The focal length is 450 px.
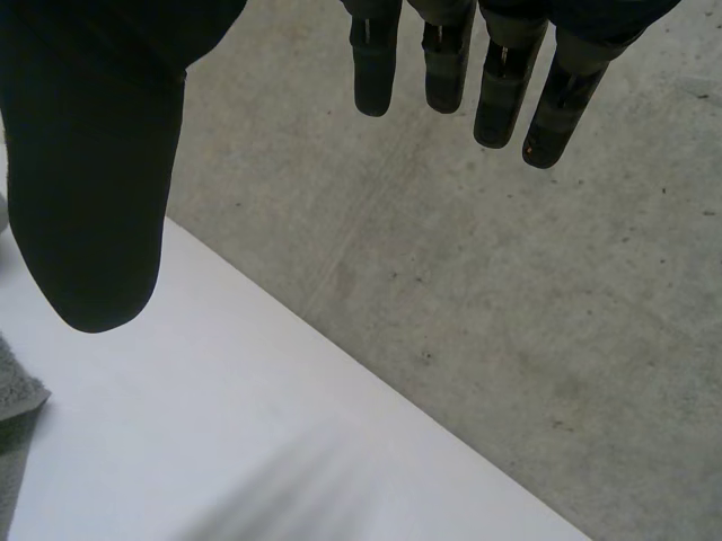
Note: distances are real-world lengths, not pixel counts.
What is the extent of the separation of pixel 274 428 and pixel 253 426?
0.026 metres

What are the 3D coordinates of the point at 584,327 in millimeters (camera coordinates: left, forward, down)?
(-314, 609, 84)

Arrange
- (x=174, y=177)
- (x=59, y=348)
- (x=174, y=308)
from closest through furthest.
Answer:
(x=59, y=348)
(x=174, y=308)
(x=174, y=177)

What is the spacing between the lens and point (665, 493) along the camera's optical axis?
0.582 meters

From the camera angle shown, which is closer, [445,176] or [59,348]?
[59,348]

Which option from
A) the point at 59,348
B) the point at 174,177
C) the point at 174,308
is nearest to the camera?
the point at 59,348

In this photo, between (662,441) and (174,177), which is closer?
(662,441)

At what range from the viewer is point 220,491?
36.1 centimetres

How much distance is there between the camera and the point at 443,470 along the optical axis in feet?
1.857

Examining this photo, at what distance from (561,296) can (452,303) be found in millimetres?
150

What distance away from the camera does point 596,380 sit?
0.606m

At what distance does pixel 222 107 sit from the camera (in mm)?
797

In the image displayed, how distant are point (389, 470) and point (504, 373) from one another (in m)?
0.241

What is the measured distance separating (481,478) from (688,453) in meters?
0.268

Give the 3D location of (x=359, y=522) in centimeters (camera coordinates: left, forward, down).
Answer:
(-0.2, 41.4, 24.0)

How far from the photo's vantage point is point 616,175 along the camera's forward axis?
589 millimetres

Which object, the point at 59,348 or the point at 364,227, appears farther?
the point at 364,227

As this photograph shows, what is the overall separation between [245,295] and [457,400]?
369 millimetres

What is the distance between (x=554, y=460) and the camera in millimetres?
627

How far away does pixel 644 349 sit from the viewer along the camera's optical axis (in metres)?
0.585

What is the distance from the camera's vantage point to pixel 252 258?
2.582ft

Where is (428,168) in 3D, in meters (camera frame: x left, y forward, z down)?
(-0.108, 0.675, -0.149)

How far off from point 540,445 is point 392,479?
0.266 metres
